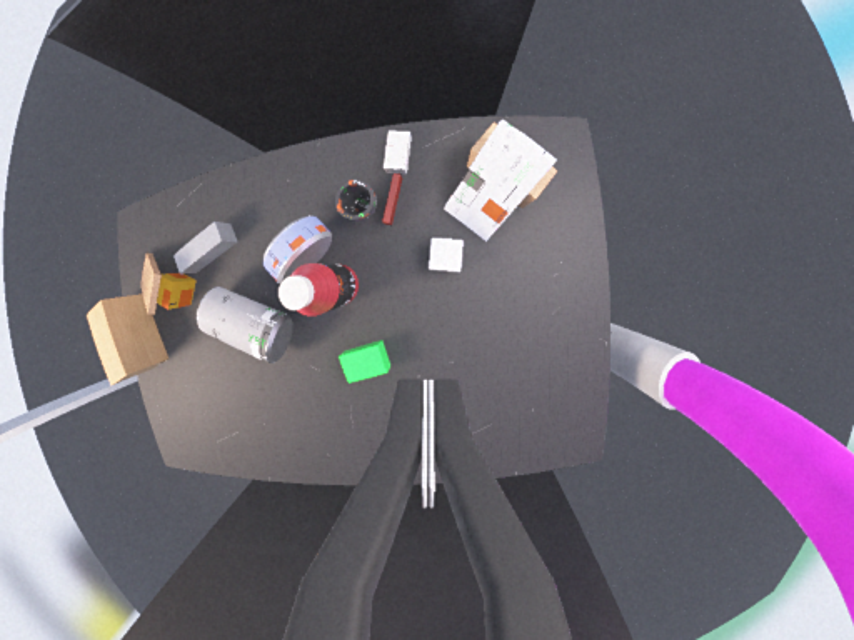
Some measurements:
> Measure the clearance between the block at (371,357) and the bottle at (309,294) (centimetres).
5.7
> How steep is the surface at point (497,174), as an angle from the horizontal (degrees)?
50
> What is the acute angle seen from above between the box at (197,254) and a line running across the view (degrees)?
26
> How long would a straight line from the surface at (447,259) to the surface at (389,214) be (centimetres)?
8.8
